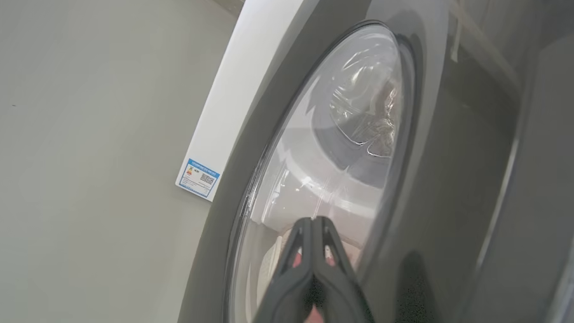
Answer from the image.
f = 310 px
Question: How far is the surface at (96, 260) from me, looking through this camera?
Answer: 62.5 centimetres.

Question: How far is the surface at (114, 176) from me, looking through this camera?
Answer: 74.3 centimetres.

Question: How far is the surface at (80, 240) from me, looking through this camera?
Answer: 63.4 centimetres.

